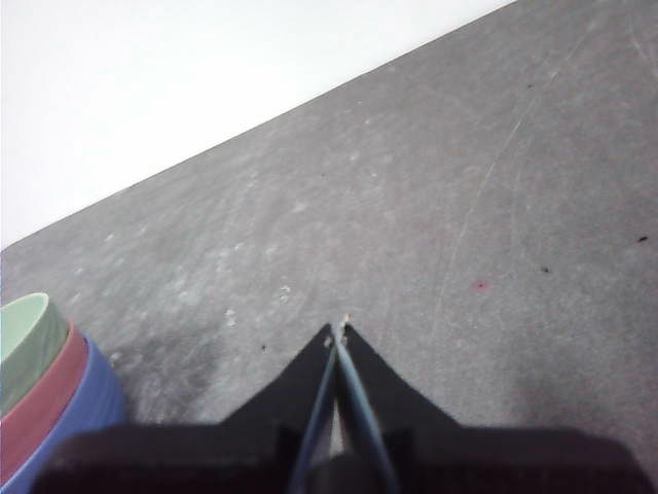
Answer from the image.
Prompt: If the wrist turned the camera toward the blue bowl at (95, 407), would it be turning right or left?
Response: Left.

Prompt: Which thirds line would the red bowl at (26, 424) have to cross the centre of the frame to reach: right or left?
Response: Right.

Prompt: Hit the green bowl at (33, 326) sideways toward the farthest side edge of the frame. Which way is that, right or left?
Response: Right.

Prompt: If an object at the centre and the green bowl at (33, 326) were listed from right to left, would the green bowl at (33, 326) be listed before or after the centre object?
Response: After.

